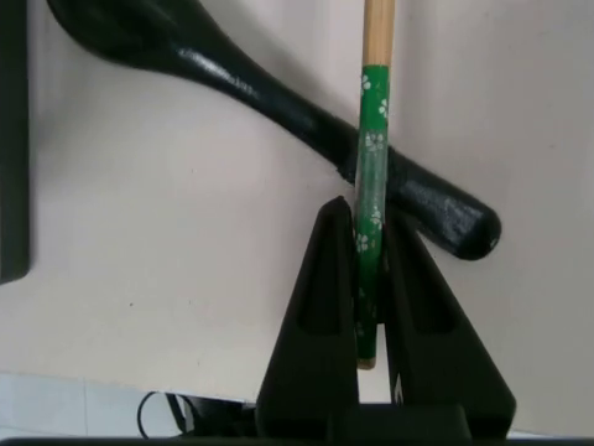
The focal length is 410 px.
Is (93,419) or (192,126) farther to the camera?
(93,419)

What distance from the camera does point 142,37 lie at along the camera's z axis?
120 mm

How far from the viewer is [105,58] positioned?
13.3cm

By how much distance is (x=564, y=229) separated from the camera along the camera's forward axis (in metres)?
0.126

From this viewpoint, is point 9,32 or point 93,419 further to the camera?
point 93,419

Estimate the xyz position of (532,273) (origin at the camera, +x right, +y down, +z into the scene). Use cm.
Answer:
(8.0, 1.7, 13.0)

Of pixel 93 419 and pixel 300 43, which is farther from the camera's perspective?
pixel 93 419

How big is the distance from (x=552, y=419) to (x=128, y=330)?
158 millimetres

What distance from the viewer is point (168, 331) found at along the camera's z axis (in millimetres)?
153

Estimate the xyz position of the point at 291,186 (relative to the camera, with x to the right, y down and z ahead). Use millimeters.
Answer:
(-2, -13, 139)

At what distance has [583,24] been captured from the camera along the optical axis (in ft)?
0.385

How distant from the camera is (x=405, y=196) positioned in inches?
4.57

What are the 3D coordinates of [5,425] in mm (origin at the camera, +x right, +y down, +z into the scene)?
(-841, 588, 1236)

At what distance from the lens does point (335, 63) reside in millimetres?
131

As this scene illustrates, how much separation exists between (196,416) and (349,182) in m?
0.791

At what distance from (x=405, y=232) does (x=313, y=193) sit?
40 millimetres

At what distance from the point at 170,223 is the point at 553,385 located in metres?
0.148

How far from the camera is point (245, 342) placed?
0.488 feet

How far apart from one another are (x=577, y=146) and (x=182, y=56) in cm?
12.7

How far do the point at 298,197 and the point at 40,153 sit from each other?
9.5 cm

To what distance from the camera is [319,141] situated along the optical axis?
0.122 meters
